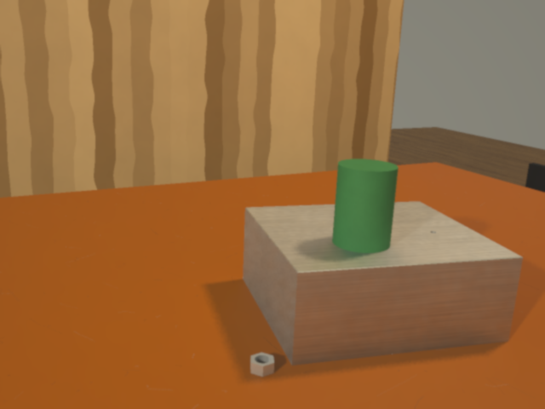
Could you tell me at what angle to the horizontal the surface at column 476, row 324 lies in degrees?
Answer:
90°
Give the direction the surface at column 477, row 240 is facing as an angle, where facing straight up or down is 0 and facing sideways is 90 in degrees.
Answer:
0°
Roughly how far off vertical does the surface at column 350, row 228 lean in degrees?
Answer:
0°
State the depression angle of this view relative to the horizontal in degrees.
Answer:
16°
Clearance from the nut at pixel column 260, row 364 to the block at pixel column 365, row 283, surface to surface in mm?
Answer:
11 millimeters
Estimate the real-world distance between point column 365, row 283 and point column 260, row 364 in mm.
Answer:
74 millimeters
